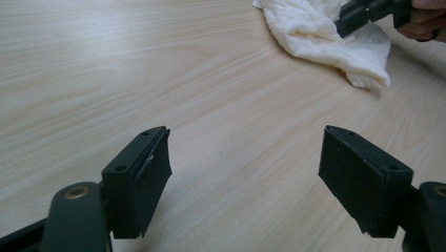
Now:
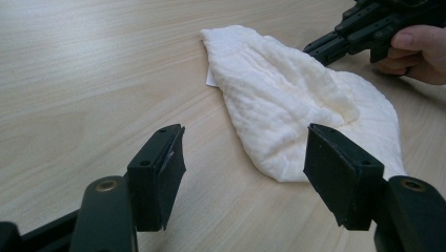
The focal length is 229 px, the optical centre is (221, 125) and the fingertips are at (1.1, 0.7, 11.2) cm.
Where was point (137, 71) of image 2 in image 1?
[184, 35]
